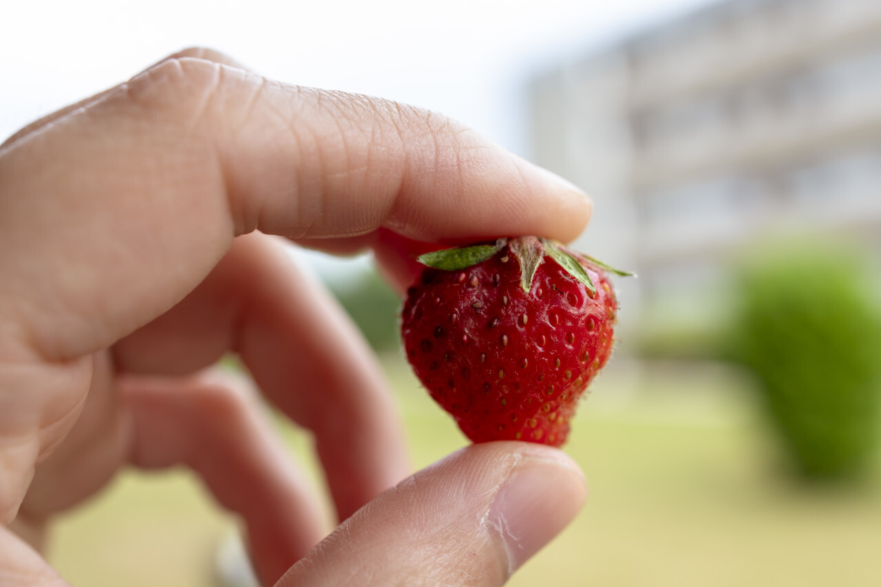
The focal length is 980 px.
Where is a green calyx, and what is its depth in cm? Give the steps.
Location: (523, 256)
Endpoints: (419, 256), (634, 273)
Span in the image = sqrt((634 - 419)^2 + (273 - 256)^2) = 216 px
Real span ≈ 2.8 cm
Distance = focal length * real span / span in the image = 980 * 2.8 / 216 = 12.7 cm
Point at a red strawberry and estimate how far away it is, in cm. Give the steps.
Location: (509, 335)
Endpoints: (416, 374), (628, 273)
Span in the image = sqrt((628 - 416)^2 + (374 - 273)^2) = 235 px
Real span ≈ 3.0 cm
Distance = focal length * real span / span in the image = 980 * 3.0 / 235 = 12.5 cm
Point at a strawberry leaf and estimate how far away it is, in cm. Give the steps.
Location: (460, 257)
Endpoints: (419, 262), (504, 245)
Span in the image = sqrt((504 - 419)^2 + (262 - 245)^2) = 87 px
Real span ≈ 1.1 cm
Distance = focal length * real span / span in the image = 980 * 1.1 / 87 = 12.4 cm
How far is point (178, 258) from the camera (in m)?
0.11
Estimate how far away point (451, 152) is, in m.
0.12
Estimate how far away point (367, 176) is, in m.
0.12
